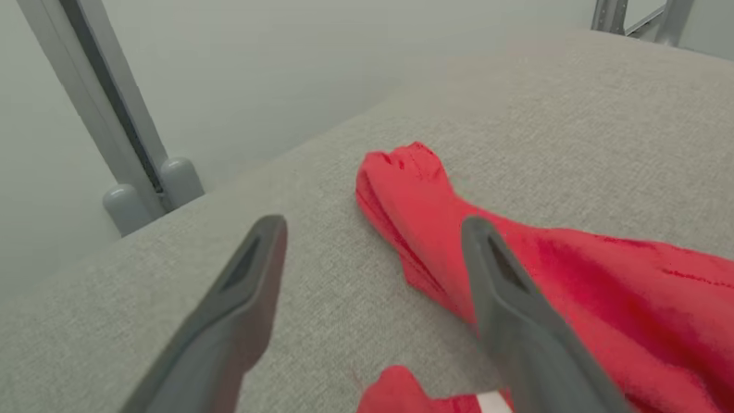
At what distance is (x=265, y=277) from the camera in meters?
0.090

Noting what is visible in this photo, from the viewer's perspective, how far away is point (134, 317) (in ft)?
0.679

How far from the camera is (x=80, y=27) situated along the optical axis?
430mm

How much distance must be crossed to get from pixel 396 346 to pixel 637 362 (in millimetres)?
91

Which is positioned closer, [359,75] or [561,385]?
[561,385]

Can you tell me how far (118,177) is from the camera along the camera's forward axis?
1.703 feet

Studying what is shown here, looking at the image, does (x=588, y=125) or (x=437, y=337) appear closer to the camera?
(x=437, y=337)

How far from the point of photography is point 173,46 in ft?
1.609

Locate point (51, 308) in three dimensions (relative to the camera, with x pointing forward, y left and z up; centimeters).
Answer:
(21.9, 15.0, -4.9)

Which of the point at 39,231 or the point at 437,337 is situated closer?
the point at 437,337

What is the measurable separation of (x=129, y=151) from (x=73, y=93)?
0.085 meters

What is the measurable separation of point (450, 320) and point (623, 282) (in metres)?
0.075

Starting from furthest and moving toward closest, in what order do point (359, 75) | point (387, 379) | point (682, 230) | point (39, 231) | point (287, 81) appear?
point (359, 75) > point (287, 81) > point (39, 231) > point (682, 230) > point (387, 379)

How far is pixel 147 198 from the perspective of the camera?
551 mm

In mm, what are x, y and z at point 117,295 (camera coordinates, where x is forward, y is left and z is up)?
(219, 119, -43)

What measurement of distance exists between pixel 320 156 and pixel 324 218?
0.198 ft

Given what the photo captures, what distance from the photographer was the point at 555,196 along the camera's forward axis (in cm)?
23.5

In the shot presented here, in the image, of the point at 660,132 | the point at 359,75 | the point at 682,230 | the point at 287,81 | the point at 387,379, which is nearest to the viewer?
the point at 387,379

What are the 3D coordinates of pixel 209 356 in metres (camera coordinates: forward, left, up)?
(0.073, 0.025, -0.024)

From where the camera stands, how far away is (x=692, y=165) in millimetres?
248

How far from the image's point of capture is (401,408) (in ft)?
0.500

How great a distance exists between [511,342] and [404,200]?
0.145 meters

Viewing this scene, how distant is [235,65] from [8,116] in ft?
0.754
